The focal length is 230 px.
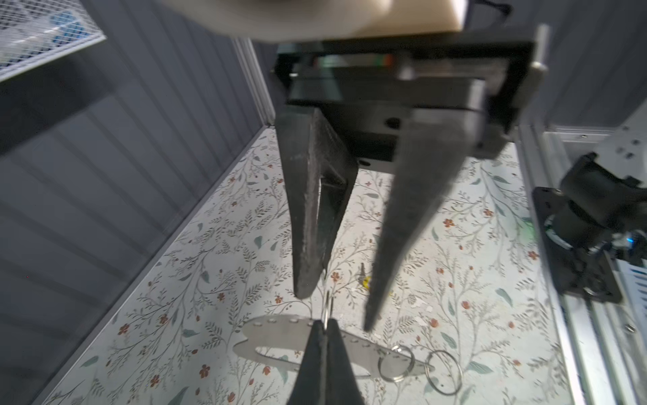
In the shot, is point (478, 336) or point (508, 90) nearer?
point (508, 90)

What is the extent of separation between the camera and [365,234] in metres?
0.453

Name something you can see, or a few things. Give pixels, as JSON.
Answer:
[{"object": "keyring", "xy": [280, 336]}, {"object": "small silvery split ring", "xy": [327, 308]}]

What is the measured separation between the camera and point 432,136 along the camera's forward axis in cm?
7.0

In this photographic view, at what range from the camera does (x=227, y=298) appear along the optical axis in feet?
1.373

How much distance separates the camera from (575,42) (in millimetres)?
439

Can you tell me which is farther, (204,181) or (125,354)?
(204,181)

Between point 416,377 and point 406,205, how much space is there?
327 millimetres

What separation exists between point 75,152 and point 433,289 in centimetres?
63.9

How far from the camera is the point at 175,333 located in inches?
15.52

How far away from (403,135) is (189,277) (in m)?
0.513

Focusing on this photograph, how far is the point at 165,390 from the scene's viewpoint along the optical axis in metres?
0.343

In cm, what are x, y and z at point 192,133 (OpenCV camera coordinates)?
(-33.7, -16.7, 58.2)

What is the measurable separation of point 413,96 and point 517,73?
0.107ft

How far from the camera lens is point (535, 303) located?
331 millimetres

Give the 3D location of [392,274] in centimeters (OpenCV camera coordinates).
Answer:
(2.5, 2.4, 8.2)

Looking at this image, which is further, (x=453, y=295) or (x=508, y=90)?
(x=453, y=295)

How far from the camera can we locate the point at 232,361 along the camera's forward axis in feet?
1.157
